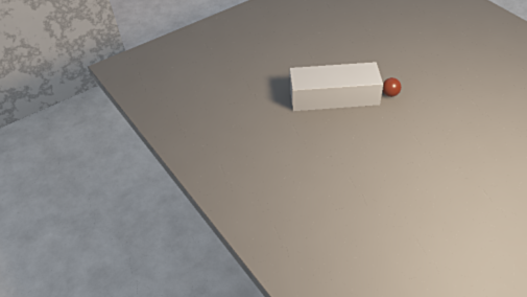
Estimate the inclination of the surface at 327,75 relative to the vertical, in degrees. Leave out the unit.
90

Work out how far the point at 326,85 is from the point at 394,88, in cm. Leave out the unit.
15.6

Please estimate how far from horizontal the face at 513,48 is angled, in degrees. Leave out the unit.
0

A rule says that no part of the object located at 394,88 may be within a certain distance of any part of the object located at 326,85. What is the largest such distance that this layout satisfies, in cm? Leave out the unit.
0.9

